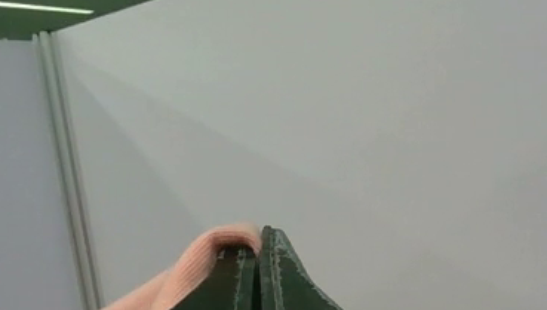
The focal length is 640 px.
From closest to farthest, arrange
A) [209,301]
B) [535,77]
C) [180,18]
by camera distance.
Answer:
[209,301], [535,77], [180,18]

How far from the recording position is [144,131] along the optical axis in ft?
3.535

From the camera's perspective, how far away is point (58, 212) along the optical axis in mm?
1172

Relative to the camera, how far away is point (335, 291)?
0.919 meters

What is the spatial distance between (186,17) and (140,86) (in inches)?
5.91

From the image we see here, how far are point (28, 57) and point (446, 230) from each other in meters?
0.793

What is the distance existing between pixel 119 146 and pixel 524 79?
66.9 centimetres

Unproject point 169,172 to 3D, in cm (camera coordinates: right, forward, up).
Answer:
(-17.2, 105.9, -3.0)

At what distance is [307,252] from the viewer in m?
0.939

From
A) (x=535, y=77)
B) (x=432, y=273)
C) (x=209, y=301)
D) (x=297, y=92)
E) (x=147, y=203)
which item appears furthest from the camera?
(x=147, y=203)

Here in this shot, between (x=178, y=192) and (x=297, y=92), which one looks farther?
(x=178, y=192)

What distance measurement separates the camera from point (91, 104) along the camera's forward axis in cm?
113.2

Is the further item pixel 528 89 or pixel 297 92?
pixel 297 92

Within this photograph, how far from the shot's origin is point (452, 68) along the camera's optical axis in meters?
0.802

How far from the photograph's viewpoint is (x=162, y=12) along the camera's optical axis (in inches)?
40.18

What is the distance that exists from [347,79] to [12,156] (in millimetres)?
609

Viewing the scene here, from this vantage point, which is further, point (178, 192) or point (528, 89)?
point (178, 192)

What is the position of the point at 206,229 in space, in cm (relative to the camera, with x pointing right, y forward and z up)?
(-10.8, 103.3, -12.0)

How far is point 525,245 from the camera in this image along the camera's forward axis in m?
0.777

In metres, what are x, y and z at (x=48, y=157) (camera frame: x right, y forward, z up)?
(-0.414, 1.169, -0.006)

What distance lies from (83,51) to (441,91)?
63.4 cm

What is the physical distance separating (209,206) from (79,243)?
314mm

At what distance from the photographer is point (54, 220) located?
3.810 feet
